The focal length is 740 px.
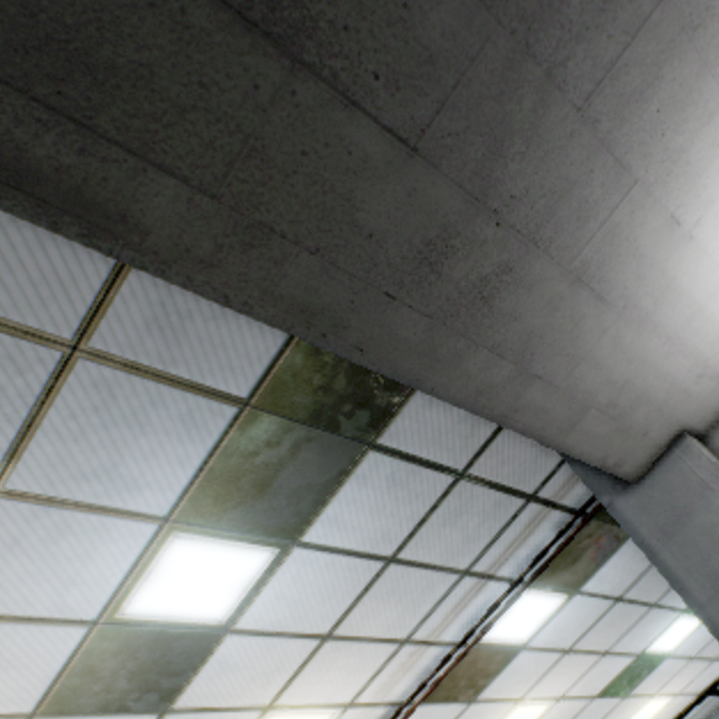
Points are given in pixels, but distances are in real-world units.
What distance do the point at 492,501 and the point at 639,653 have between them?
5.05 metres

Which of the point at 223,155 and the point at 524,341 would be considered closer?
the point at 223,155

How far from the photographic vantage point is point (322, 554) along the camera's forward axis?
518cm

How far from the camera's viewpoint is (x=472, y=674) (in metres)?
7.20

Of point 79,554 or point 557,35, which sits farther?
point 79,554

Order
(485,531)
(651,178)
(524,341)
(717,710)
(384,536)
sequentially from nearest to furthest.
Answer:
(651,178)
(524,341)
(384,536)
(485,531)
(717,710)

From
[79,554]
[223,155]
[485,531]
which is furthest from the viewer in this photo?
[485,531]

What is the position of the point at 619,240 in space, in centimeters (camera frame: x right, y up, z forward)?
(114, 51, 314)

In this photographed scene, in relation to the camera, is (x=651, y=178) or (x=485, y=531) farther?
(x=485, y=531)

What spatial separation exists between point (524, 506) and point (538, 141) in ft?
12.2

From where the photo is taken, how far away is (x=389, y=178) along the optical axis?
2.61 meters

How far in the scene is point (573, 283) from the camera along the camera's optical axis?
10.5ft

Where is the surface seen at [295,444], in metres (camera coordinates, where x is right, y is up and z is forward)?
(-0.35, -0.53, 4.51)

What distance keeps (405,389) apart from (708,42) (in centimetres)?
250

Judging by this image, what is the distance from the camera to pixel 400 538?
213 inches

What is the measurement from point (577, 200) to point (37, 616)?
3790 millimetres

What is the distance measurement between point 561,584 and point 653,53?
540 centimetres

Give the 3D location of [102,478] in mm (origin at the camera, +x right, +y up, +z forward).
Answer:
(-1302, -665, 4153)

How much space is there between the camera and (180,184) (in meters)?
2.40

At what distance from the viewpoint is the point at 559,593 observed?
273 inches

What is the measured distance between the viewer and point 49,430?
12.8ft

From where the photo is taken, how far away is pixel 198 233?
98.3 inches

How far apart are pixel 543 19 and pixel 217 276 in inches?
52.7
